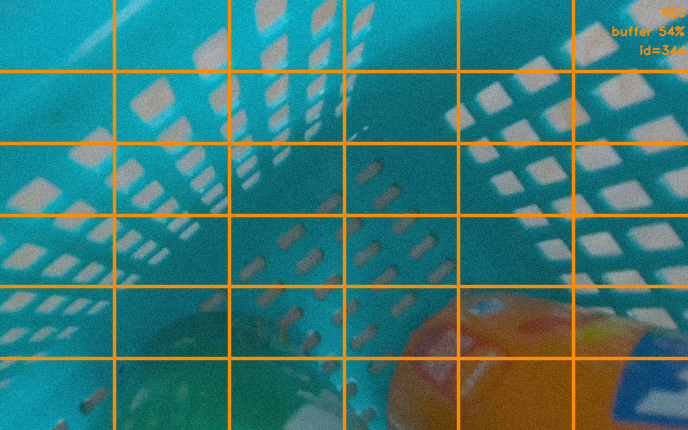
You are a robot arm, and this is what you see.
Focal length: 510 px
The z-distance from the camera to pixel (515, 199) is 15.5 centimetres.
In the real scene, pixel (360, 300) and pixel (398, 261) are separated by 1.6 centimetres, point to point.
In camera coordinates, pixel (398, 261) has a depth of 16.2 centimetres.
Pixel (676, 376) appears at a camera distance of 9.9 centimetres.
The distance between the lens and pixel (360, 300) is 16.0 centimetres.
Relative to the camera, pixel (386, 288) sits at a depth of 16.2 centimetres.
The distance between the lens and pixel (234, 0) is 6.1 centimetres.
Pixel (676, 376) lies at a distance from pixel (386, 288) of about 7.4 centimetres.
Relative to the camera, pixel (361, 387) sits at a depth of 16.0 centimetres.
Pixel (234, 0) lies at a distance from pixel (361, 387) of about 12.4 centimetres.
